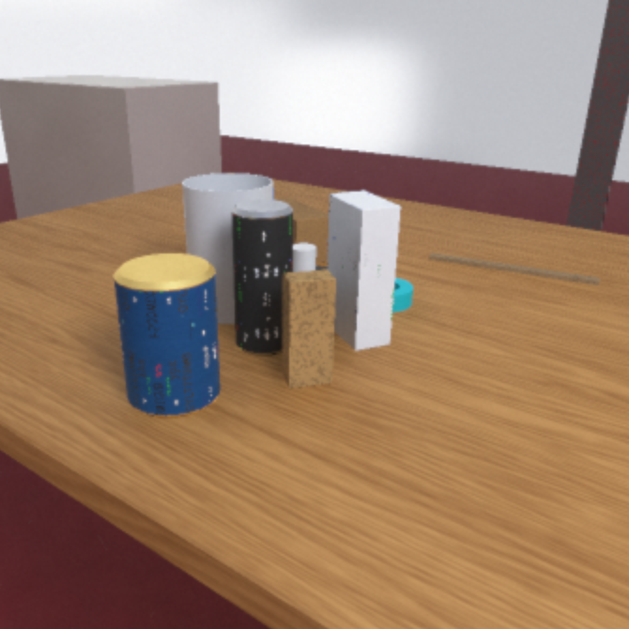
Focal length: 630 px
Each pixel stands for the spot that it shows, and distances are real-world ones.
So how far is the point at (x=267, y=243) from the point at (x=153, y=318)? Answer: approximately 0.132 meters
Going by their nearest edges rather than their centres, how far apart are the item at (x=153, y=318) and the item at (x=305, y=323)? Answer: approximately 0.056 meters
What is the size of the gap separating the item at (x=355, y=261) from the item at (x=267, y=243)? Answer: approximately 0.048 meters
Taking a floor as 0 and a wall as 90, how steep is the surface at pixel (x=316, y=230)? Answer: approximately 90 deg
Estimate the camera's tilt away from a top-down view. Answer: approximately 67 deg
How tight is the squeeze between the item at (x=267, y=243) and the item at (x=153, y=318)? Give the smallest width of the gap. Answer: approximately 0.053 meters
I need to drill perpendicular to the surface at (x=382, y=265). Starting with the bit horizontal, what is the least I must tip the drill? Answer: approximately 0 deg
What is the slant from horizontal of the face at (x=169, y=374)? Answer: approximately 90 deg
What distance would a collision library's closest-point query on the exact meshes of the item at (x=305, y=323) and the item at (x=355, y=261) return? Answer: approximately 0.050 meters
